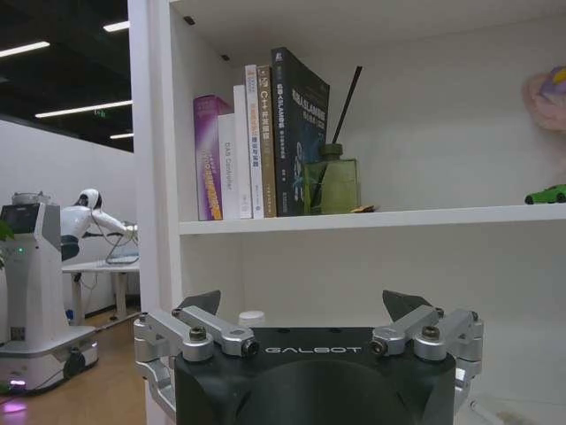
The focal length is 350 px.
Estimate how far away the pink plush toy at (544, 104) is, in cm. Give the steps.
True span ≈ 8.7 cm
Opposite edges: (544, 74), (544, 127)
Span in the image = 127 - 74 = 53 px
Distance = focal length · true span / span in the image = 350 · 8.7 / 53 = 57.5 cm
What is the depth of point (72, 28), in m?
4.21
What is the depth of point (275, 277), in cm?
72.9
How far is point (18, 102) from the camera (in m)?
6.55
